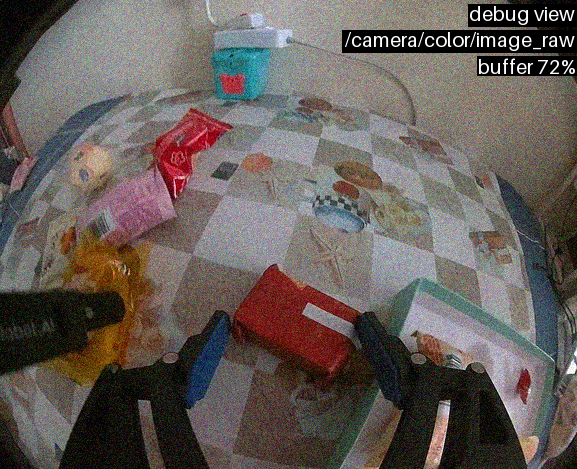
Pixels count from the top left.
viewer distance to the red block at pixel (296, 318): 113 millimetres.
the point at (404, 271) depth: 164 millimetres.
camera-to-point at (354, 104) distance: 308 millimetres.
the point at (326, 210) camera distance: 183 millimetres.
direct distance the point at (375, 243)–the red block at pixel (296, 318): 99 millimetres.
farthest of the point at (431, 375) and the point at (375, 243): The point at (375, 243).
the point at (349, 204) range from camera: 190 millimetres.
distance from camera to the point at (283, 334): 107 millimetres.
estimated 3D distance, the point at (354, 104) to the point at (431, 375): 396 millimetres.
